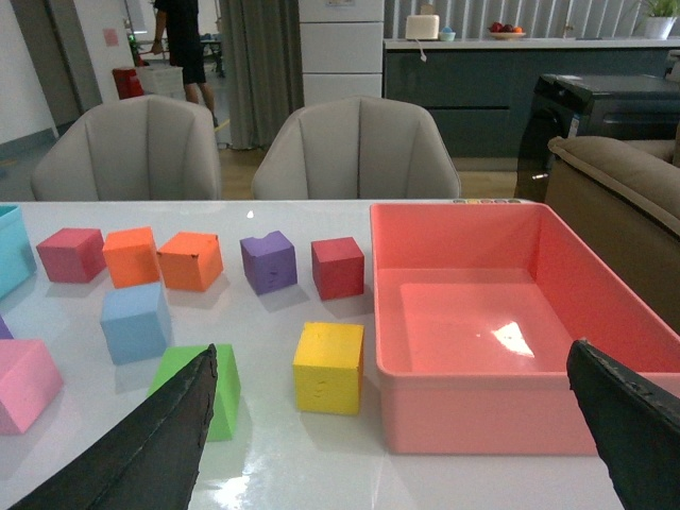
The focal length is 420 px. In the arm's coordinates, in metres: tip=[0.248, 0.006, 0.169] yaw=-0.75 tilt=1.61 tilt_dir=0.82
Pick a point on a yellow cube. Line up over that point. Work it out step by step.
Yellow cube: at (329, 355)
Where the gripper would land: below the image
Gap right in the image ≈ -0.024 m
Gap up in the image ≈ 0.222 m
Image right, in the arm's axes = (cos(yaw), sin(yaw)) = (cos(-0.75), sin(-0.75)) = (0.732, -0.682)
Image up, in the arm's axes = (-sin(yaw), cos(yaw)) = (0.682, 0.732)
Move = gap right * image right + gap up * image up = -0.024 * (0.732, -0.682) + 0.222 * (0.682, 0.732) = (0.134, 0.179) m
New position = tip + move = (0.248, 0.006) + (0.134, 0.179) = (0.382, 0.185) m
Distance to move = sqrt(0.134^2 + 0.179^2) = 0.224 m
Lined up before the move (within 0.02 m)? 0.224 >= 0.02, so no
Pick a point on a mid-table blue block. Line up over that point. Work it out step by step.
Mid-table blue block: at (135, 313)
Where the gripper would land: below the image
Gap right in the image ≈ -0.230 m
Gap up in the image ≈ 0.287 m
Image right, in the arm's axes = (cos(yaw), sin(yaw)) = (cos(-0.75), sin(-0.75)) = (0.732, -0.682)
Image up, in the arm's axes = (-sin(yaw), cos(yaw)) = (0.682, 0.732)
Move = gap right * image right + gap up * image up = -0.230 * (0.732, -0.682) + 0.287 * (0.682, 0.732) = (0.027, 0.367) m
New position = tip + move = (0.248, 0.006) + (0.027, 0.367) = (0.275, 0.373) m
Distance to move = sqrt(0.027^2 + 0.367^2) = 0.368 m
Lined up before the move (within 0.02 m)? 0.368 >= 0.02, so no
